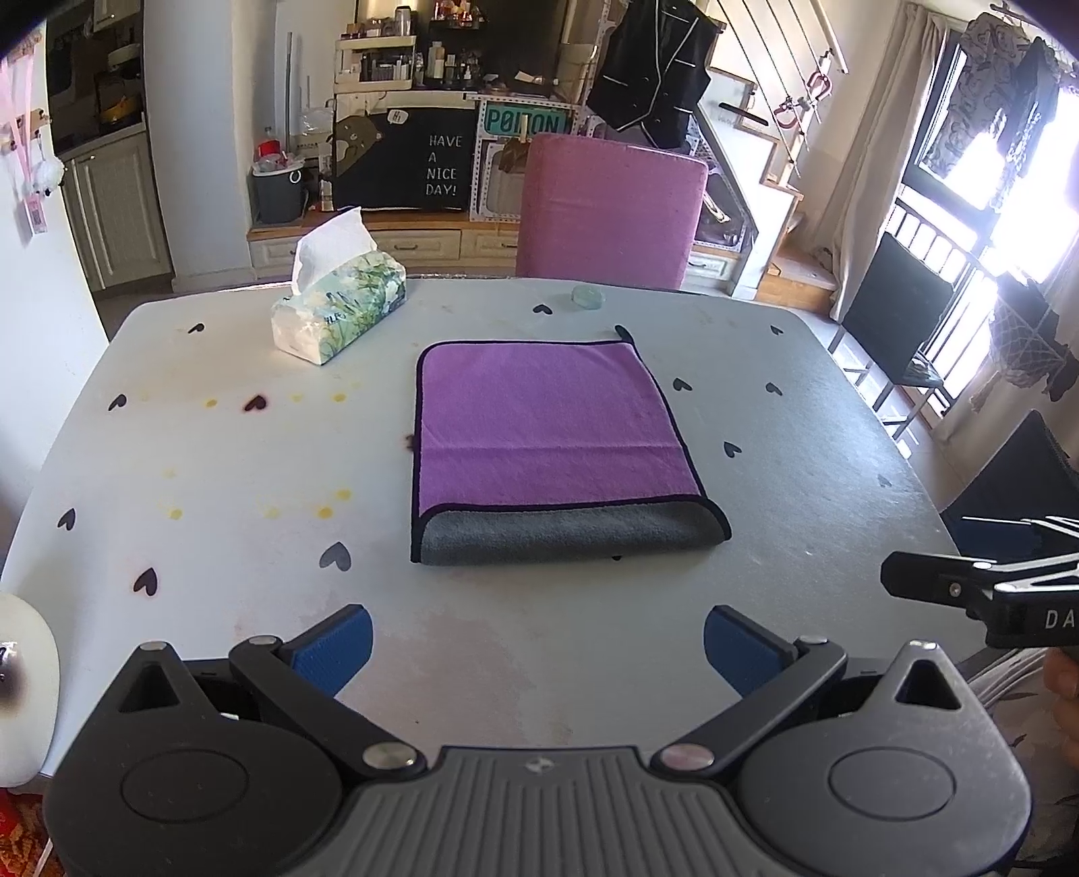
Input: Is it false that the tissue box at column 346, row 285 is bigger than the purple towel at column 552, row 452 in real life?
Output: Yes.
Input: If this photo were mirrored side-to-side, on which side of centre would the tissue box at column 346, row 285 be: left or right?
Output: Right.
Input: The tissue box at column 346, row 285 is smaller than the purple towel at column 552, row 452 in real life: true or false?
Output: True.
